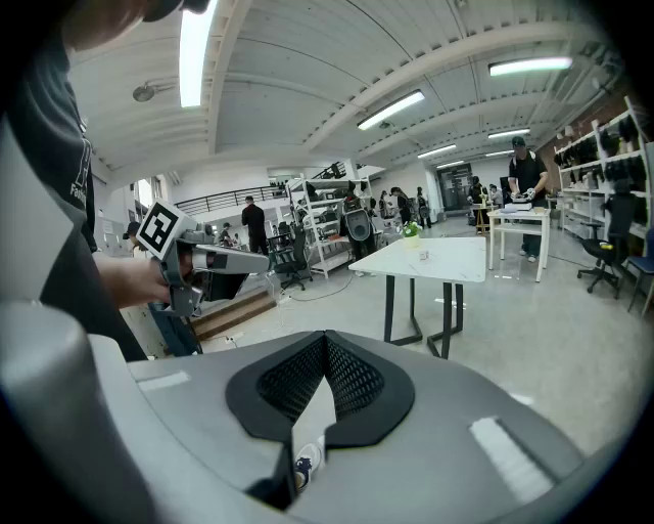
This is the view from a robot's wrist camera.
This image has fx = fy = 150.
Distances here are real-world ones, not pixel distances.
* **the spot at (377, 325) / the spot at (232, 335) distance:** 1.8 m.
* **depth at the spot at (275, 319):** 1.9 m.
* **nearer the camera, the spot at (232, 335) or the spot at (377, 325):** The spot at (377, 325).
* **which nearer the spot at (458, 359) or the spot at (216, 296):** The spot at (216, 296).
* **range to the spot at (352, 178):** 4.1 m.
